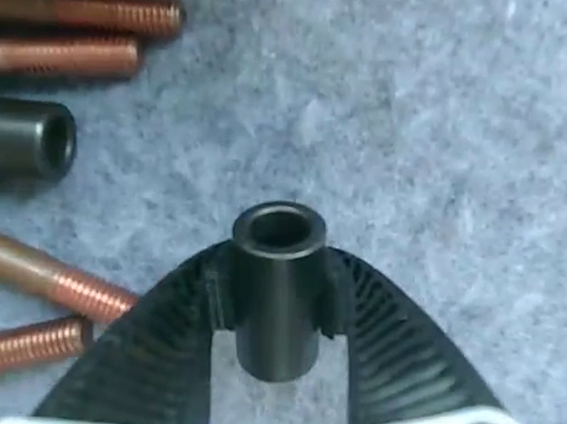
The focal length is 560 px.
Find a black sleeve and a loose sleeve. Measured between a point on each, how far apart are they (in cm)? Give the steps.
Black sleeve: at (277, 297), depth ~ 10.7 cm
Loose sleeve: at (9, 136), depth ~ 12.6 cm
Gap in the image plane ~ 7.0 cm
Depth gap = 12.6 - 10.7 = 1.9 cm
Straight-line distance = sqrt(gap in the image plane**2 + depth gap**2) = sqrt(7.0**2 + 1.9**2) = 7.3 cm
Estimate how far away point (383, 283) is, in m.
0.11
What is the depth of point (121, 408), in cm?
7.9
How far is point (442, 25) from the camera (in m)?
0.13
